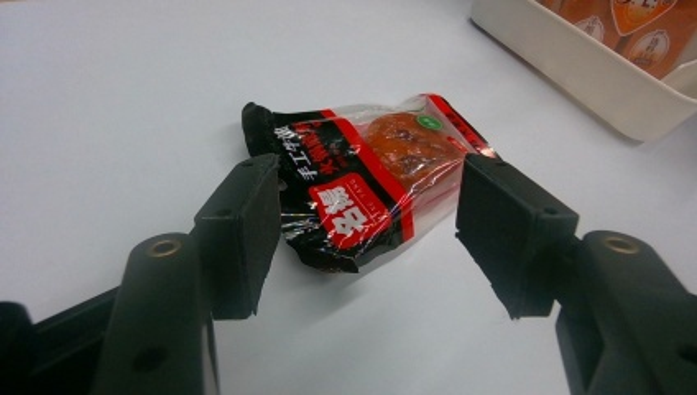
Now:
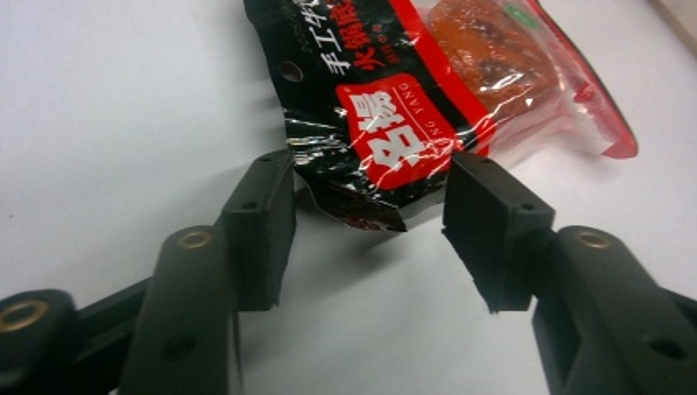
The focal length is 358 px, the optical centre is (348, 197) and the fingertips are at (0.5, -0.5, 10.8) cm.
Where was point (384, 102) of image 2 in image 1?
[340, 193]
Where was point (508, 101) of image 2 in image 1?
[420, 181]
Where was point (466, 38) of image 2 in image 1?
[390, 144]
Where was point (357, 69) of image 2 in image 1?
[322, 175]
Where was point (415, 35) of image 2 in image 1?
[357, 147]
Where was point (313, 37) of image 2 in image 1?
[291, 158]
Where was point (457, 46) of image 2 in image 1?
[385, 150]
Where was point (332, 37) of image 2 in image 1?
[304, 156]
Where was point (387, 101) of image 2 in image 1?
[342, 192]
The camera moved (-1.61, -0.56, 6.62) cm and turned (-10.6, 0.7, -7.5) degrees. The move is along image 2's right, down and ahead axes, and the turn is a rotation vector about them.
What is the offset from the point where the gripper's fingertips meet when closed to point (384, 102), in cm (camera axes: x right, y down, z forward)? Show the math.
In image 1: (340, 193)
Lens distortion: small
With the camera's turn undone = (340, 193) rotated by (10.6, -0.7, 7.5) degrees = (340, 125)
Parallax in x = 340 - 384 = -44 px
Pixels from centre = 340 - 348 = -8 px
Depth = (focal length * move right - pixels from centre * move ahead) / parallax = (358 * (-1.61) - (-8) * 6.62) / (-44) = (-576.38 - (-52.96)) / (-44) = -523.42 / (-44) = 11.9 cm
Right of the camera = (x - centre x) * depth / focal length = (384 - 348) * 11.9 / 358 = 1.2 cm
Down from the camera = (y - centre y) * depth / focal length = (102 - 197) * 11.9 / 358 = -3.2 cm
Offset = (right, down, depth) - fingertips = (1.2, -3.2, 11.9) - (0.5, -0.5, 10.8) = (0.7, -2.7, 1.1) cm
Between the fingers? no
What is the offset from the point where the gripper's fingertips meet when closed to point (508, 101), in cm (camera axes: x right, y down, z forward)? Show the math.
In image 1: (420, 181)
Lens distortion: small
With the camera's turn undone = (420, 181) rotated by (10.6, -0.7, 7.5) degrees = (423, 123)
Parallax in x = 423 - 508 = -85 px
Pixels from centre = 423 - 348 = 75 px
Depth = (focal length * move right - pixels from centre * move ahead) / parallax = (358 * (-1.61) - 75 * 6.62) / (-85) = (-576.38 - 496.5) / (-85) = -1072.88 / (-85) = 12.6 cm
Right of the camera = (x - centre x) * depth / focal length = (508 - 348) * 12.6 / 358 = 5.6 cm
Down from the camera = (y - centre y) * depth / focal length = (101 - 197) * 12.6 / 358 = -3.4 cm
Offset = (right, down, depth) - fingertips = (5.6, -3.4, 12.6) - (0.5, -0.5, 10.8) = (5.1, -2.9, 1.8) cm
Between the fingers? no
